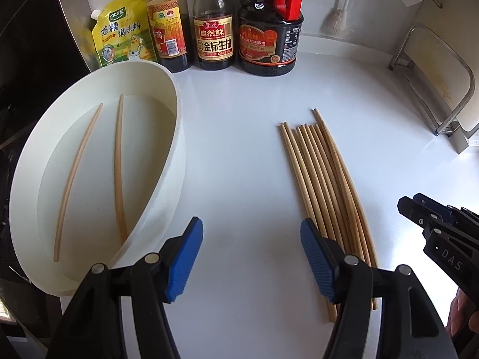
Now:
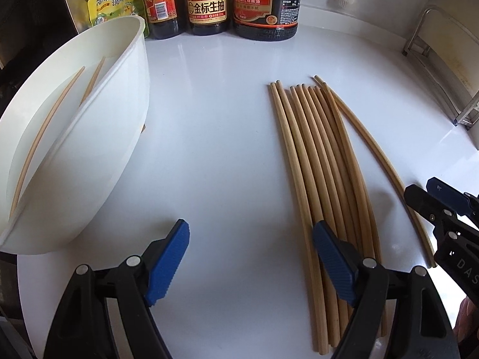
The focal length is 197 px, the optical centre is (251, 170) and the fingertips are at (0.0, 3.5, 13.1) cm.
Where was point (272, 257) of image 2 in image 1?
[280, 255]
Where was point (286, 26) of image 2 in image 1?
[287, 62]
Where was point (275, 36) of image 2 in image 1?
[278, 72]
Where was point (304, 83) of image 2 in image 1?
[306, 123]
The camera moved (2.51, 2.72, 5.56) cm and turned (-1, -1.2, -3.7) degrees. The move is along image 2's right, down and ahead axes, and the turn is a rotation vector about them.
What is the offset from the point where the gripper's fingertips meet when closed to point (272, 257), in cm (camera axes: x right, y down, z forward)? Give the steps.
Match in image 1: (280, 255)
Lens distortion: too large to triangulate
Depth ~ 11.7 cm
Right of the camera ~ 1.3 cm
Down from the camera ~ 5.6 cm
From the fingertips = (right, down, depth) - fingertips = (1.3, 5.6, 11.7) - (0.0, 3.5, 13.1) = (1.3, 2.1, -1.4) cm
If I closed now, would that point be between the fingertips? maybe
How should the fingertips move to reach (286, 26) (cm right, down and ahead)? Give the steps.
Match in image 1: (287, 62)
Lens distortion: too large to triangulate
Depth ~ 21.8 cm
Right of the camera ~ 4.9 cm
Down from the camera ~ -20.2 cm
From the fingertips = (right, down, depth) - fingertips = (4.9, -20.2, 21.8) - (0.0, 3.5, 13.1) = (4.9, -23.7, 8.7) cm
If I closed now, would that point be between the fingertips? no
